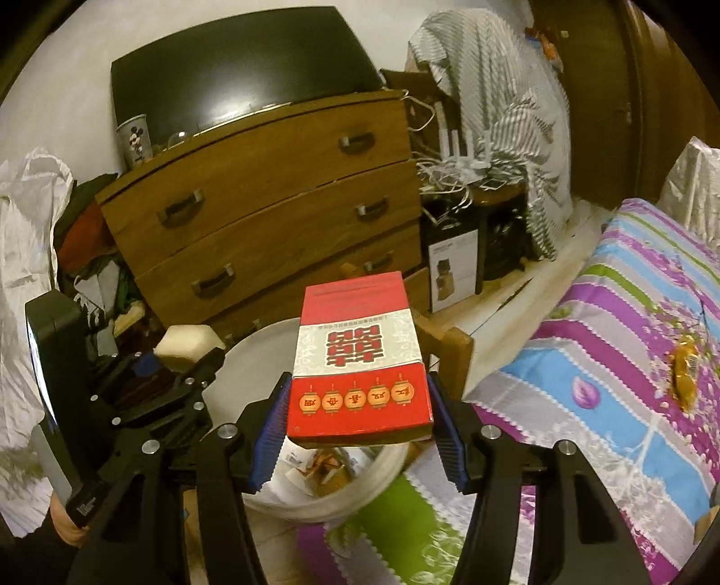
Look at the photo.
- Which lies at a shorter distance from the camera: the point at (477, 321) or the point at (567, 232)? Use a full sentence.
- Between the point at (477, 321) and the point at (567, 232), the one closer to the camera is the point at (477, 321).
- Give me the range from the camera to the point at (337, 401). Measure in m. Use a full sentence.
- Along the camera's viewing axis, the point at (337, 401) is 0.098 meters out.
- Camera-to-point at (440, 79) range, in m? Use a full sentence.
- Along the camera's viewing axis, the point at (440, 79) is 0.907 meters out.
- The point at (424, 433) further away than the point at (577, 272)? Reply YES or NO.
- NO
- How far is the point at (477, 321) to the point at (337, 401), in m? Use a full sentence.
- Going straight from the point at (477, 321) to the point at (337, 401) covers 0.987 meters.
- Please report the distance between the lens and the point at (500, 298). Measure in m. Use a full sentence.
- Measured from the camera, the point at (500, 298) is 1.033 meters away.
